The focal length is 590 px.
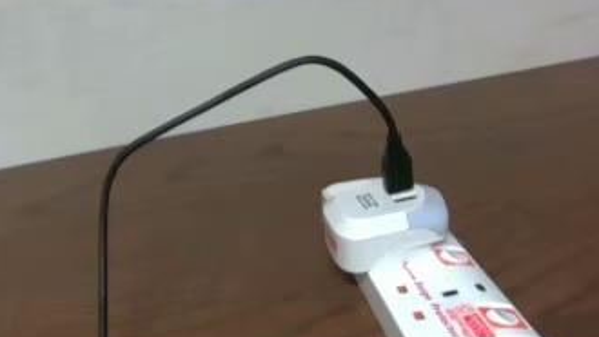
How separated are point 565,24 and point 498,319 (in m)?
0.442

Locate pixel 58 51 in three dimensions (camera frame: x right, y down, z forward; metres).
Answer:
(-0.228, -0.111, 0.544)

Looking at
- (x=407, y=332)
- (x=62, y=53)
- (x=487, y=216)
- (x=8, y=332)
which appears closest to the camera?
(x=407, y=332)

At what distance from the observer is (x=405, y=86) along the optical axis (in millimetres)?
641

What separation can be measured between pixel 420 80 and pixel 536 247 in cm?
28.5

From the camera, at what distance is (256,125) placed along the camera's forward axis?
23.72 inches

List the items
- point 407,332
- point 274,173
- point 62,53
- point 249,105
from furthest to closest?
point 249,105 > point 62,53 > point 274,173 > point 407,332

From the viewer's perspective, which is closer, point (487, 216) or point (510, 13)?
point (487, 216)

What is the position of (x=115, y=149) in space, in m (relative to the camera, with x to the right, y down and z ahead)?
(-0.190, -0.020, 0.590)

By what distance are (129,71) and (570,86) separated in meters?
0.429

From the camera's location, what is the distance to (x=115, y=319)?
35.6 centimetres

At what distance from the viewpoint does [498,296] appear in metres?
0.323

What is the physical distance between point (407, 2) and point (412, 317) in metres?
0.377

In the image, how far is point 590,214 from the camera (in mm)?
424

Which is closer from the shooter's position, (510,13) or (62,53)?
(62,53)

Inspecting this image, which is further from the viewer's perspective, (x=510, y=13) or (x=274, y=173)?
(x=510, y=13)

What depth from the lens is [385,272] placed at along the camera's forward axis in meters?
0.342

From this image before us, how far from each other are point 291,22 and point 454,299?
1.151ft

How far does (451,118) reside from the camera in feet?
1.887

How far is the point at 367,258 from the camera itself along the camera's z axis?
345 millimetres

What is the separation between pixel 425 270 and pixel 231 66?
1.070 feet

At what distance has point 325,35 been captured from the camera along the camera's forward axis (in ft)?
1.961

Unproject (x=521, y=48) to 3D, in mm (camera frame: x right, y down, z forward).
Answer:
(224, -122, 650)
